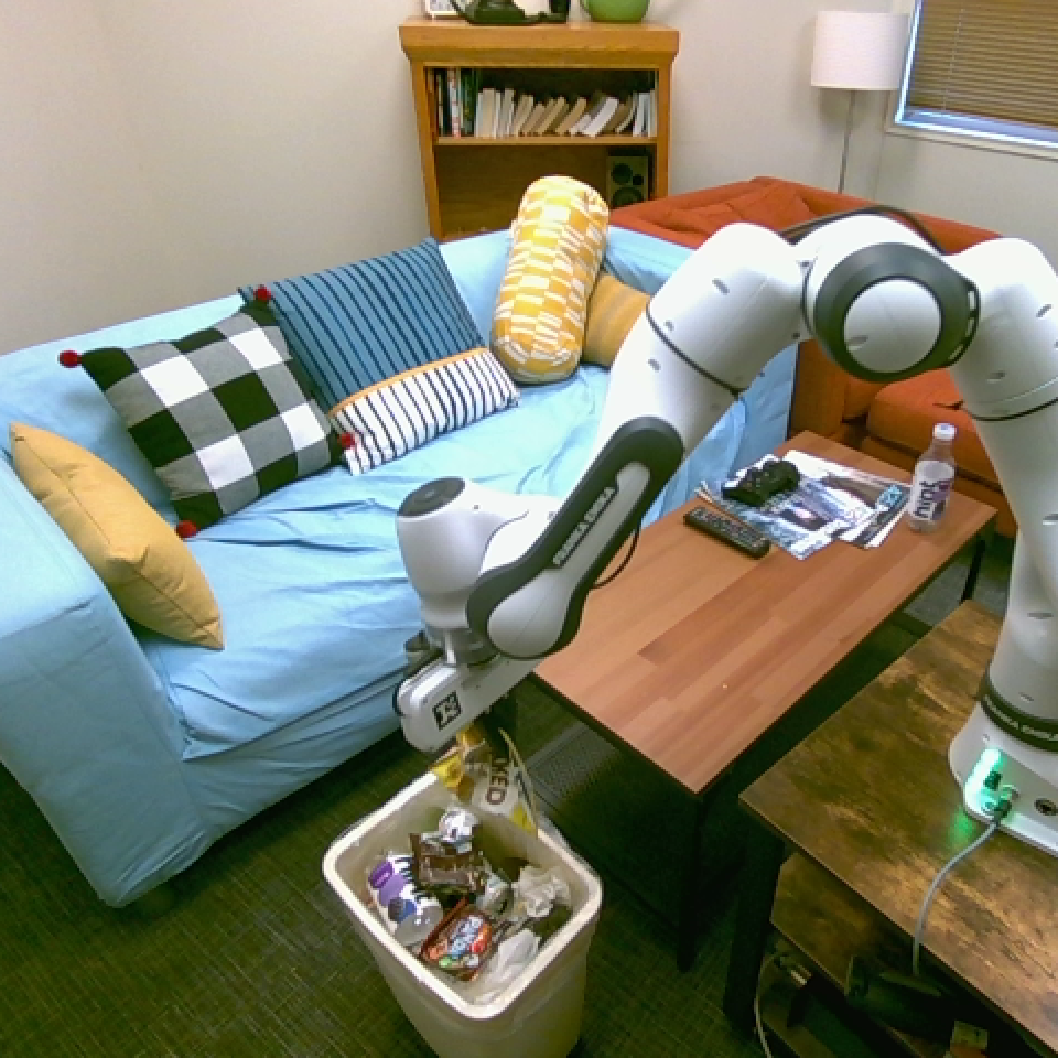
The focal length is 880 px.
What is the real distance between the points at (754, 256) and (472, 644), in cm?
45.6
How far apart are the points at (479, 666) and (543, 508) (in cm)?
18.6
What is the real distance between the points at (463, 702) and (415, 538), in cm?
19.5
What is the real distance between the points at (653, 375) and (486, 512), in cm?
21.8
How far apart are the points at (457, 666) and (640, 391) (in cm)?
35.5
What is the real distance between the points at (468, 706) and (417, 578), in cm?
16.1
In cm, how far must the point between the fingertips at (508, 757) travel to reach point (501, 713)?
7.3
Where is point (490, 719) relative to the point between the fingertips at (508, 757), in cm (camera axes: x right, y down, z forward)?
-1.0, -5.5, -5.4
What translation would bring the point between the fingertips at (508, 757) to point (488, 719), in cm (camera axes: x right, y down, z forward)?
-1.2, -5.6, -5.7
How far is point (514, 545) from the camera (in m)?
0.792
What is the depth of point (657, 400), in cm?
72.5
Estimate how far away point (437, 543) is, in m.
0.812
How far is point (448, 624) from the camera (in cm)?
85.8
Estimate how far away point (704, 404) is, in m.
0.739
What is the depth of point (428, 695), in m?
0.865
